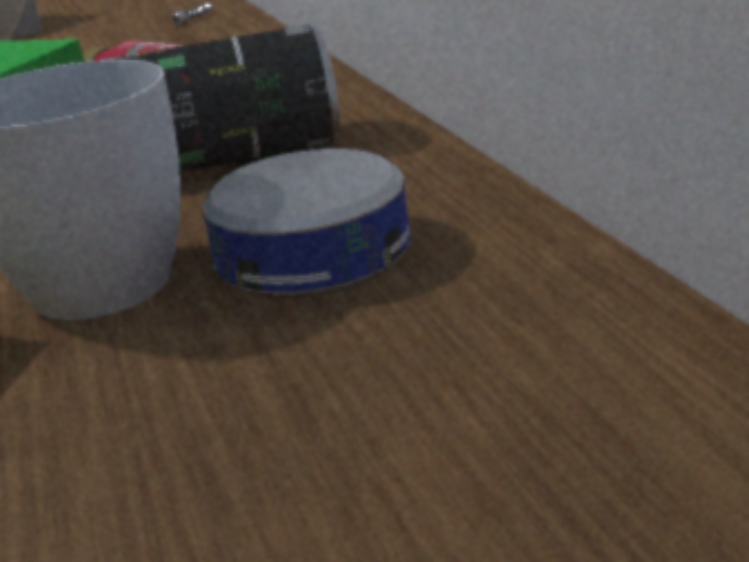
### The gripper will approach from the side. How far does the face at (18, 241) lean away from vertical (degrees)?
About 9°.

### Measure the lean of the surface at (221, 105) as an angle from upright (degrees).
About 12°.

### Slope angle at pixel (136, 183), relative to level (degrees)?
About 85°.

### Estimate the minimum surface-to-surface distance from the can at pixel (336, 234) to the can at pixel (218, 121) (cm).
About 7.4 cm.

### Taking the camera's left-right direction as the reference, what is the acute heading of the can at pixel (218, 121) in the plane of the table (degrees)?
About 12°.

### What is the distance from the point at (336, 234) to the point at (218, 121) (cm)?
About 16.2 cm.

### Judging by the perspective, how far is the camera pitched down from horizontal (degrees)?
About 26°.

